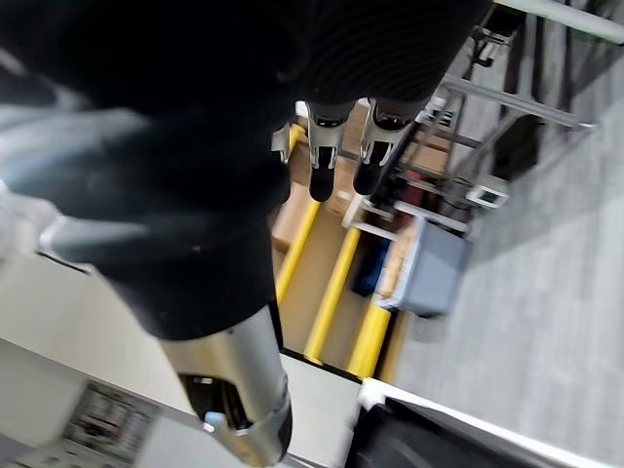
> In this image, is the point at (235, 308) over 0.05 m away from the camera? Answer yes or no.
Yes
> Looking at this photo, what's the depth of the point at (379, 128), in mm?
126 mm
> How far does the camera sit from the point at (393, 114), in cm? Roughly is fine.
11 cm
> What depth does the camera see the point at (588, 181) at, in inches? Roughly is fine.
38 in
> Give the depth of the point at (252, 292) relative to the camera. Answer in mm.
85 mm
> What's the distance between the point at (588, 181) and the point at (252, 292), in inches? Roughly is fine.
52 in
